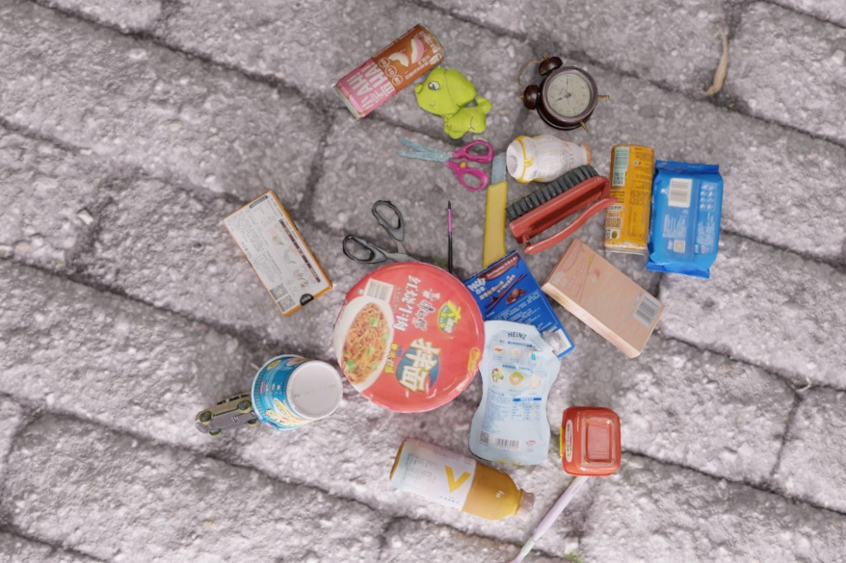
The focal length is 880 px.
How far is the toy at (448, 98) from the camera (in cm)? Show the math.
Opposite edges: (427, 75), (482, 132)
Real size parallel to the image plane ≈ 10.6 cm
Size in the image = √((482 - 427)² + (132 - 75)²) = 79 px
Depth = focal length × real size / size in the image = 880 × 10.6 / 79 = 118.1 cm
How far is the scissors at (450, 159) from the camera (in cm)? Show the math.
Opposite edges: (397, 153), (493, 154)
Real size parallel to the image plane ≈ 13.0 cm
Size in the image = √((493 - 397)² + (154 - 153)²) = 96 px
Depth = focal length × real size / size in the image = 880 × 13.0 / 96 = 119.2 cm
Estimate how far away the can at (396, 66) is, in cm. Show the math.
Opposite edges: (344, 103), (436, 38)
Real size parallel to the image plane ≈ 14.9 cm
Size in the image = √((436 - 344)² + (103 - 38)²) = 113 px
Depth = focal length × real size / size in the image = 880 × 14.9 / 113 = 116.0 cm
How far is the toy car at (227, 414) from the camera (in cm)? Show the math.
Opposite edges: (195, 424), (253, 407)
Real size parallel to the image plane ≈ 7.7 cm
Size in the image = √((253 - 195)² + (424 - 407)²) = 60 px
Depth = focal length × real size / size in the image = 880 × 7.7 / 60 = 112.9 cm
